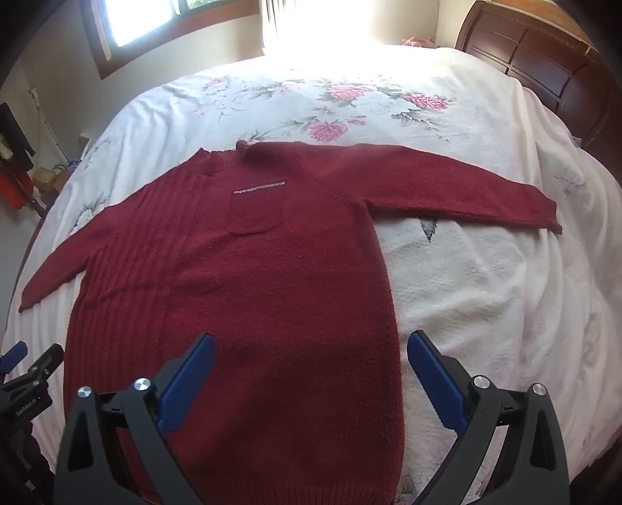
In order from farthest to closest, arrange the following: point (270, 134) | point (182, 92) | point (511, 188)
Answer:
1. point (182, 92)
2. point (270, 134)
3. point (511, 188)

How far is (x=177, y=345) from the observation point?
21.8 cm

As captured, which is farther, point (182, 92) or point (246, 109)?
point (182, 92)

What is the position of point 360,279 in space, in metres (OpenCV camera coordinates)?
(0.051, 0.015, 0.245)

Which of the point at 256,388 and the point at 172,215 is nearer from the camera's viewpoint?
the point at 256,388

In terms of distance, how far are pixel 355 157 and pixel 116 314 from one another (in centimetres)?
43.1

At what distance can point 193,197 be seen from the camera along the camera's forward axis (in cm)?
36.1

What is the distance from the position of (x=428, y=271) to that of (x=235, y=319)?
0.216 metres

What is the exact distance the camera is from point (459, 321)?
210mm

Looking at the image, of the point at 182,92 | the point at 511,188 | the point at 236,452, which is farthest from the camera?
the point at 182,92

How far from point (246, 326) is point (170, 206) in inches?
10.65

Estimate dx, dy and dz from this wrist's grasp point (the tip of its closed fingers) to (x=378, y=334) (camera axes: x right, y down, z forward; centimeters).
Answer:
(6.1, 2.8, 8.2)

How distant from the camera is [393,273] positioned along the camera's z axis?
0.251m

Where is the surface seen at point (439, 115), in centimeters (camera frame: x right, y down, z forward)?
(30.6, -35.9, 43.0)

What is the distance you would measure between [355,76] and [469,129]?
442mm

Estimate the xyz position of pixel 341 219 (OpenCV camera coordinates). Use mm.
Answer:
(36, -56, 291)

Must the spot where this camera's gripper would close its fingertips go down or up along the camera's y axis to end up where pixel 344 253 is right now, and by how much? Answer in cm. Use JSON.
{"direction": "up", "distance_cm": 4.9}

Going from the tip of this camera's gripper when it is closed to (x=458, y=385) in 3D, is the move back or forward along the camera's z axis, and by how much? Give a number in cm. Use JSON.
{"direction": "back", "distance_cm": 6.1}

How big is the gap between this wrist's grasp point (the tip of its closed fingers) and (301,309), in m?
0.108

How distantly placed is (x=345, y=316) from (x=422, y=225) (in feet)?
0.508

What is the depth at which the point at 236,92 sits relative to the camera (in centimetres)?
64.0

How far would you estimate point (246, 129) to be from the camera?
1.619 feet

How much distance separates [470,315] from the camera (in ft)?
0.689

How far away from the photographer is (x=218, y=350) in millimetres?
217

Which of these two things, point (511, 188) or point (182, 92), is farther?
point (182, 92)

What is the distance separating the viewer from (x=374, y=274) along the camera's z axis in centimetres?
24.5

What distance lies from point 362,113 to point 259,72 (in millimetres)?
622
